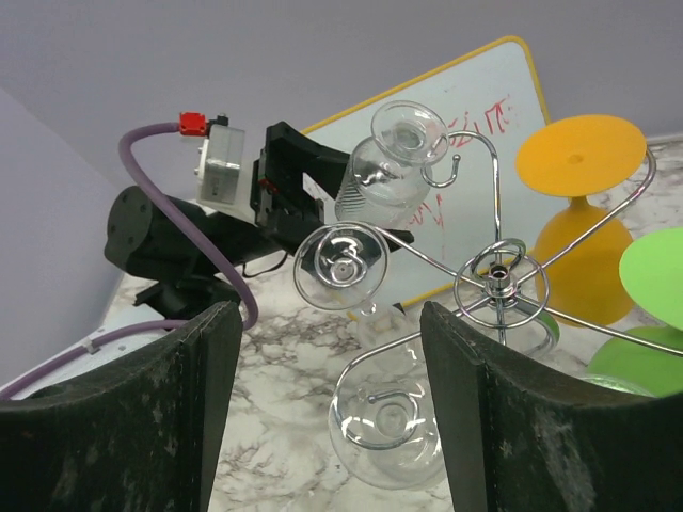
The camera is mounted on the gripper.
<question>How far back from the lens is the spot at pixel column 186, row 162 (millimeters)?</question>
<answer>847</answer>
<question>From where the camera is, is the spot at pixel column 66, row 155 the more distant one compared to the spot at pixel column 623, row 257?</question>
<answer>Yes</answer>
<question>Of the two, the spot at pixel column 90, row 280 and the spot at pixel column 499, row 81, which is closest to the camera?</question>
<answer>spot at pixel column 499, row 81</answer>
